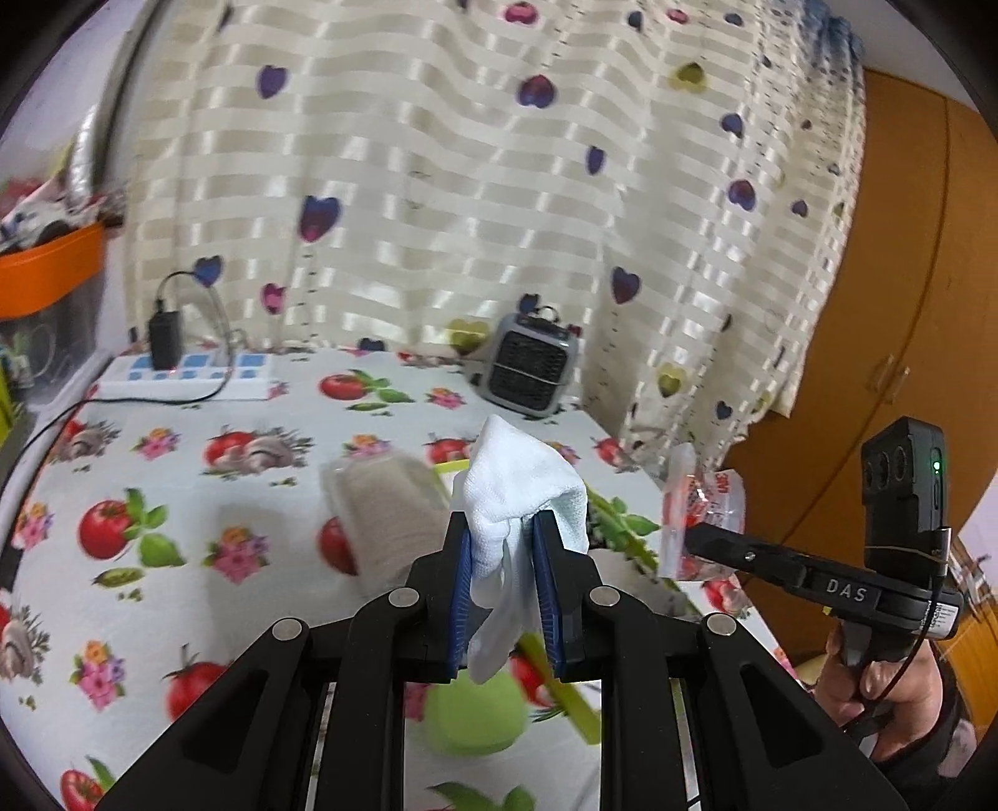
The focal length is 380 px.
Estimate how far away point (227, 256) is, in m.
0.388
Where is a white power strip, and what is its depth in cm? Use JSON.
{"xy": [199, 373], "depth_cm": 36.1}
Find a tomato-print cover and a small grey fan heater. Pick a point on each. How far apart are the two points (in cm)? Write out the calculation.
Tomato-print cover: pixel (188, 533), depth: about 23.2 cm
Small grey fan heater: pixel (531, 353), depth: about 51.2 cm
Offset in the image plane: about 35.4 cm
Depth offset = 51.2 - 23.2 = 28.0 cm
Distance = sqrt(offset in the image plane^2 + depth offset^2) = sqrt(35.4^2 + 28.0^2) = 45.1 cm
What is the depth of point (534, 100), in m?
0.424
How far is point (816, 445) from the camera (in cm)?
74.7
